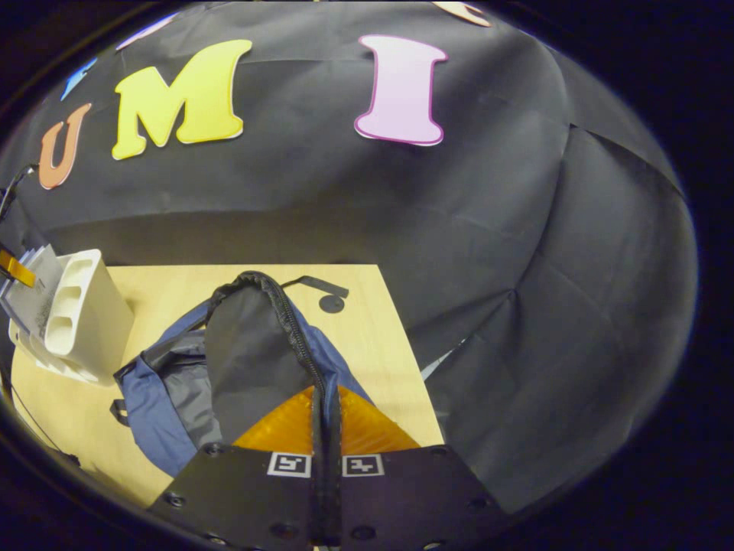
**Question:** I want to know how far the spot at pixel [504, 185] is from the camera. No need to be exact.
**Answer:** 49 cm

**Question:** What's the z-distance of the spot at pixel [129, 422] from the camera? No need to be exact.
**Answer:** 19 cm

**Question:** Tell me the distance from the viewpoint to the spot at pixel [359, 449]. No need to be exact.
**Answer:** 7 cm

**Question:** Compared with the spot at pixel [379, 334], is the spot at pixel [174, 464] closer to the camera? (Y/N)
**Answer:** Y

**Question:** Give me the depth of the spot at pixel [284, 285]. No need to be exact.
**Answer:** 57 cm

